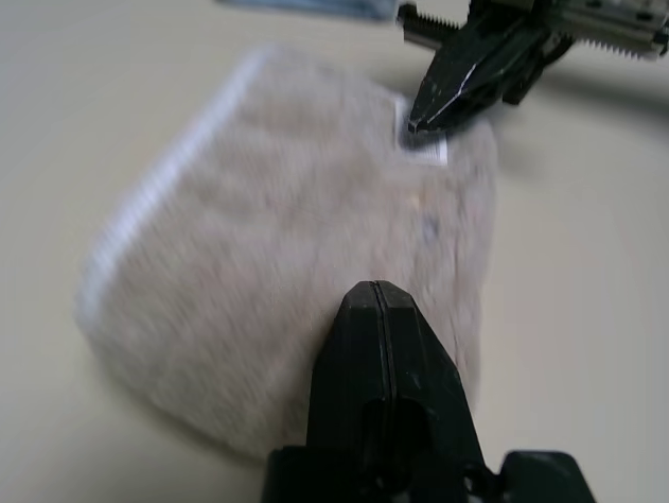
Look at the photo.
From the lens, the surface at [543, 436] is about 5.4 inches away.
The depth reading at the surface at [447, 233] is 7.0 inches.
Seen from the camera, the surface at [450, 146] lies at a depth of 8.0 inches.
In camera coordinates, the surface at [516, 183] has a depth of 8.6 inches.
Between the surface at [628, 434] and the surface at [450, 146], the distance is 5.3 inches.
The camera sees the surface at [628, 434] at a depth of 5.5 inches.
